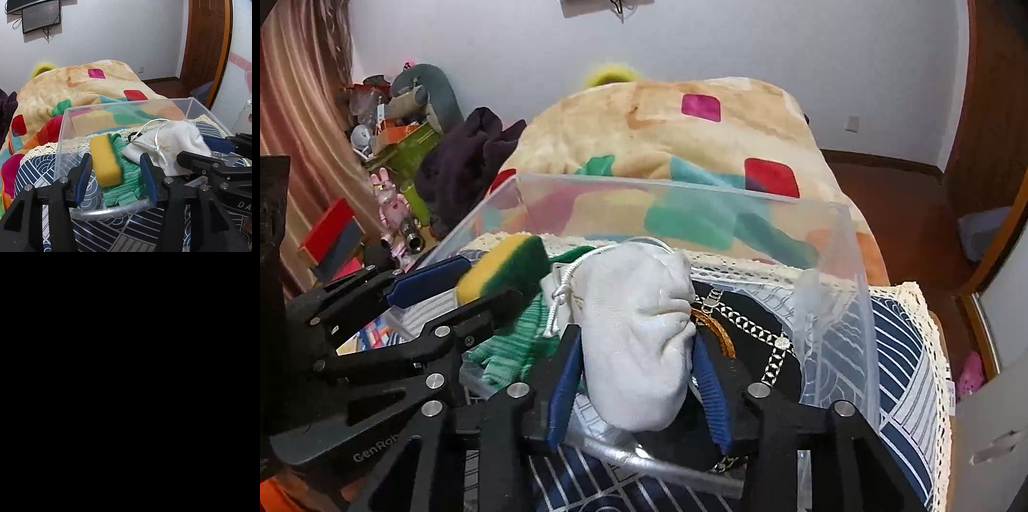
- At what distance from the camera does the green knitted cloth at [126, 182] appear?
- about 0.142 m
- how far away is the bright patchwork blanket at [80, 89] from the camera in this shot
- about 0.490 m
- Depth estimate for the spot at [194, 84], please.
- about 1.785 m
